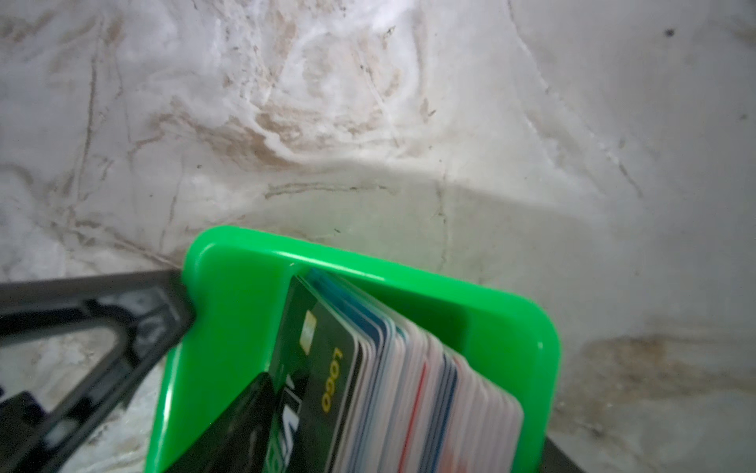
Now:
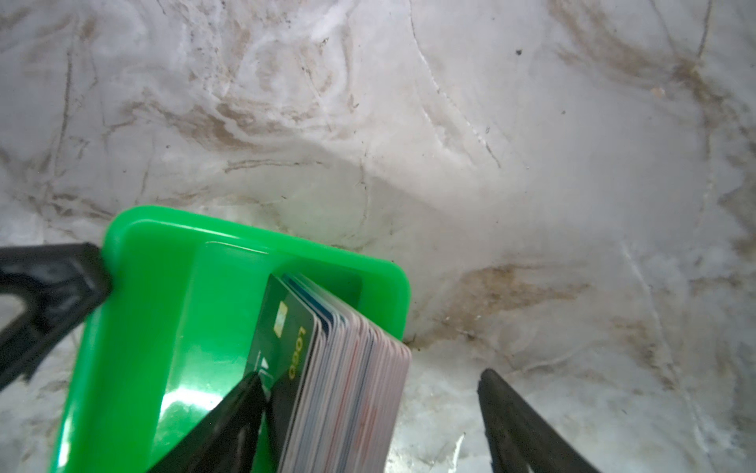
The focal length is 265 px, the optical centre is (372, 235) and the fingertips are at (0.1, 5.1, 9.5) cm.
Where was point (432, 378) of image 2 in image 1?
out of view
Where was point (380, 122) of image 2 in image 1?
[466, 134]
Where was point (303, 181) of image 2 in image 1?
[362, 211]
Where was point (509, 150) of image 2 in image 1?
[655, 172]
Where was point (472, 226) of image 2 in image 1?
[598, 278]
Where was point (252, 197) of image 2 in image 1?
[298, 230]
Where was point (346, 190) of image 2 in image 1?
[418, 224]
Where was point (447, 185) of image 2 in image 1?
[561, 220]
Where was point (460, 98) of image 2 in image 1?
[580, 99]
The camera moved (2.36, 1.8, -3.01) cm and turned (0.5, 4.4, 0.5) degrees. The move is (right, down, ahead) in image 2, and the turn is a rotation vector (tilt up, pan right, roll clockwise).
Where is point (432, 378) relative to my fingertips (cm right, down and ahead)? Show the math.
Match in image 1: out of view, so can't triangulate
Estimated depth ≈ 12.4 cm
Right of the camera ≈ 2.8 cm
Down from the camera ≈ 6.2 cm
Offset = (right, down, depth) - fingertips = (2.8, 6.2, 12.4) - (0.1, 5.1, 9.5) = (2.7, 1.1, 2.9) cm
Between the fingers? no
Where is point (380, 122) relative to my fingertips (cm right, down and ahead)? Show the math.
Match in image 1: (466, 134)
Lens distortion: small
Without the rotation = (466, 134) rotated by (-0.5, -4.4, -0.5) degrees = (443, 138)
Parallax in x = 443 - 380 = 63 px
Pixels from centre = 443 - 372 = 71 px
Depth = (focal length * move right - pixels from centre * move ahead) / parallax = (265 * 2.36 - 71 * (-3.01)) / 63 = (625.4 - (-213.71)) / 63 = 839.11 / 63 = 13.3 cm
Right of the camera ≈ 0.4 cm
Down from the camera ≈ -5.3 cm
Offset = (right, down, depth) - fingertips = (0.4, -5.3, 13.3) - (0.1, 5.1, 9.5) = (0.3, -10.4, 3.8) cm
Between the fingers? no
